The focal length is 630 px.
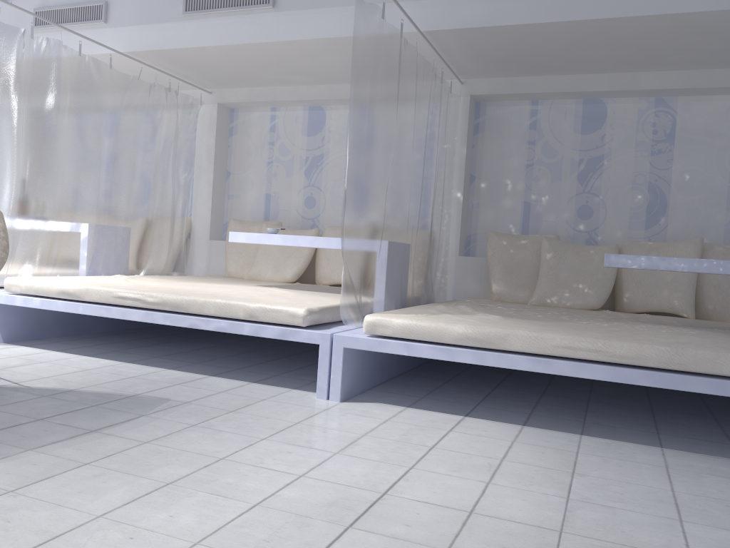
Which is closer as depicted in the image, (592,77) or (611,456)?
(611,456)

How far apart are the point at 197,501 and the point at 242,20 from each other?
11.3 ft

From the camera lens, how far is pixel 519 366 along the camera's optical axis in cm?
252

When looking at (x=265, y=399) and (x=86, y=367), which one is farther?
(x=86, y=367)

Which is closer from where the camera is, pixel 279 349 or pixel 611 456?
pixel 611 456

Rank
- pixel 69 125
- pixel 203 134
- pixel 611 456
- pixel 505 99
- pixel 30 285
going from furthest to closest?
pixel 203 134 > pixel 505 99 > pixel 69 125 > pixel 30 285 > pixel 611 456

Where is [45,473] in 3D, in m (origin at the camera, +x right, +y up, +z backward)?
(-0.88, -0.55, -1.74)

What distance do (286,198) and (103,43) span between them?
5.91 ft

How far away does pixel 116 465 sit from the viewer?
1.84 metres

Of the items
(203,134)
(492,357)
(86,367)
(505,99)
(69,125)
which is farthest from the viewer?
(203,134)

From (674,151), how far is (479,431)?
287cm

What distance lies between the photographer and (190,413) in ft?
8.06

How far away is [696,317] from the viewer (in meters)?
3.99

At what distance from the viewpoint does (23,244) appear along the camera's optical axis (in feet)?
12.7

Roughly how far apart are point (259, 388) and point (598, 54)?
2883 mm

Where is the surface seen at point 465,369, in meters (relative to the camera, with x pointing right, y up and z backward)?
(0.61, -0.59, -3.88)

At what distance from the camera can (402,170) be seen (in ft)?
11.5

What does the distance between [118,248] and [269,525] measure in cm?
357

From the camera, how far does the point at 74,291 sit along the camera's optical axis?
338 cm

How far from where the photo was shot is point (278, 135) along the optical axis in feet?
17.9

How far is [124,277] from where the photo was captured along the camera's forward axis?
153 inches

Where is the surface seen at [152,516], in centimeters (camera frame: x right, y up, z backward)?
(-51, -58, -151)

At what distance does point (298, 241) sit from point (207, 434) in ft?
5.80
